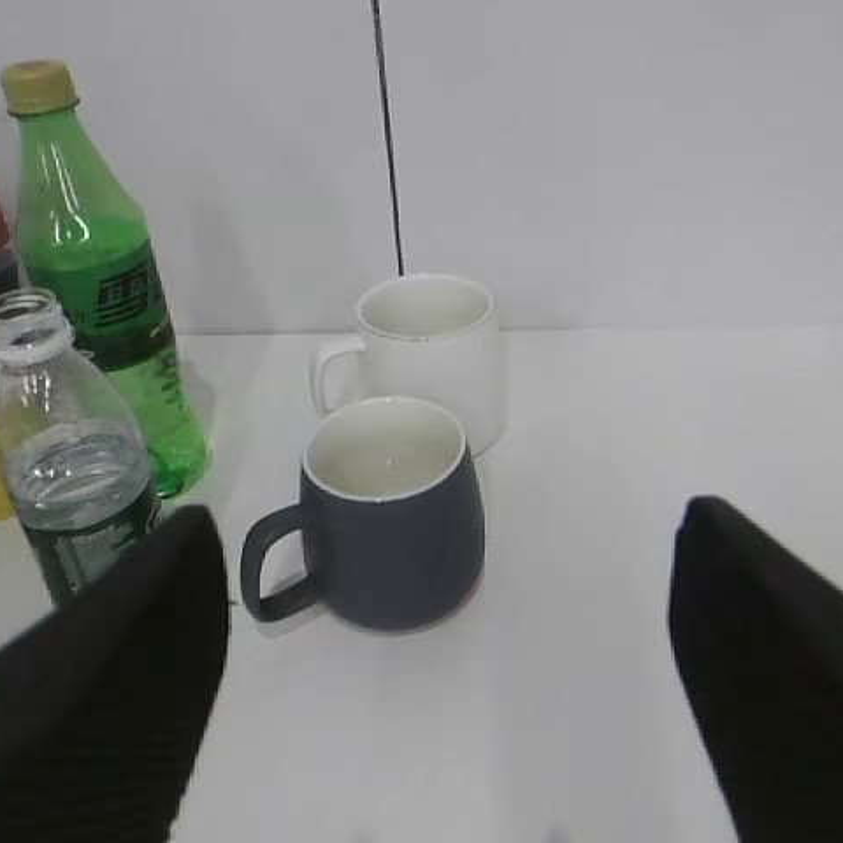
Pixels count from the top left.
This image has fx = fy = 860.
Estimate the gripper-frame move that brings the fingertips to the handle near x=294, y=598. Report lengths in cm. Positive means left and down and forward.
7.0, 18.2, 22.9

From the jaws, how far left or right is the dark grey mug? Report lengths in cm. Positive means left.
2.3

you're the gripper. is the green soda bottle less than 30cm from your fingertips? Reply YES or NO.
NO

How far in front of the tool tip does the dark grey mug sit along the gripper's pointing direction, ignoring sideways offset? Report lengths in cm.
21.4

